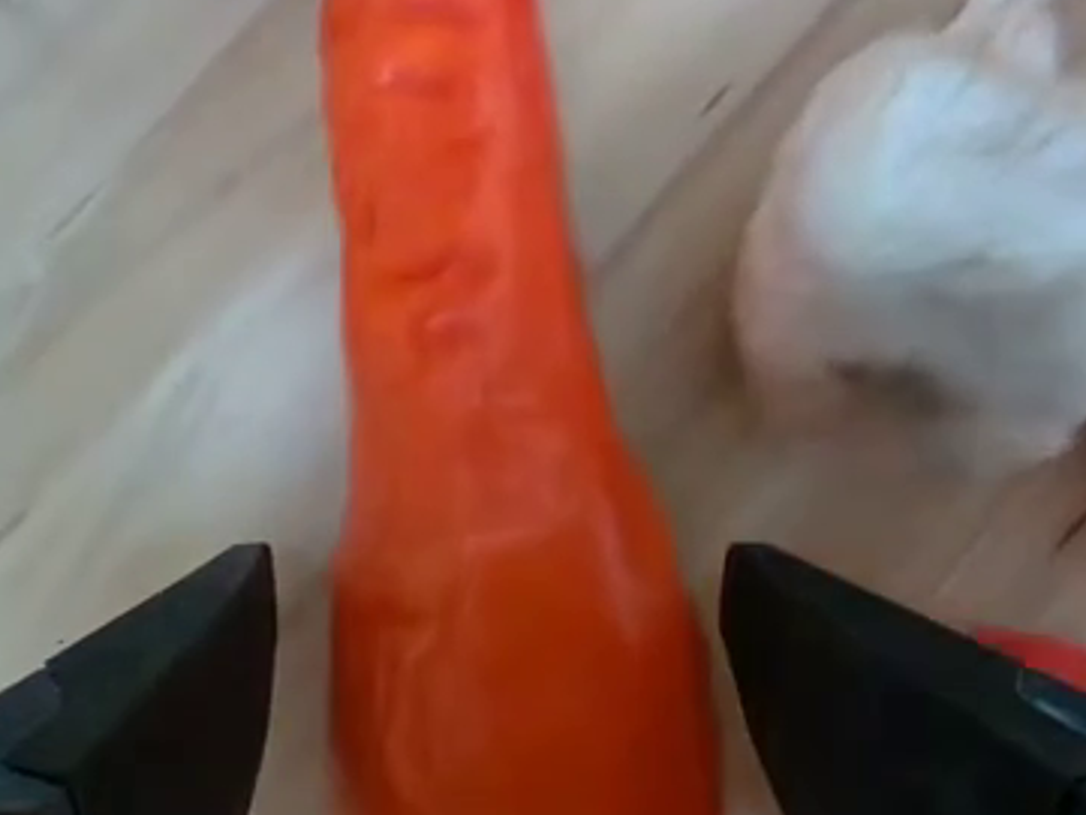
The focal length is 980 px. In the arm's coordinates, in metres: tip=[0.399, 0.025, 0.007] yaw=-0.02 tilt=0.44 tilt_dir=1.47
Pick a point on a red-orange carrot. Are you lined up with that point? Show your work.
Red-orange carrot: pixel (509, 566)
Going straight down, the gripper lands at: (499, 593)
Error right in the picture ≈ -0.001 m
Error up in the picture ≈ 0.004 m
Picture right, in the arm's axes = (cos(yaw), sin(yaw)) = (cos(-0.02), sin(-0.02)) = (1.000, -0.020)
Picture up, in the arm's axes = (-sin(yaw), cos(yaw)) = (0.020, 1.000)
Move = error right * picture right + error up * picture up = -0.001 * (1.000, -0.020) + 0.004 * (0.020, 1.000) = (-0.001, 0.004) m
Goal = tip + move = (0.399, 0.025) + (-0.001, 0.004) = (0.398, 0.029) m
Distance to move = sqrt((-0.001)^2 + 0.004^2) = 0.004 m
Lined up (within 0.02 m)? 0.004 < 0.02, so yes
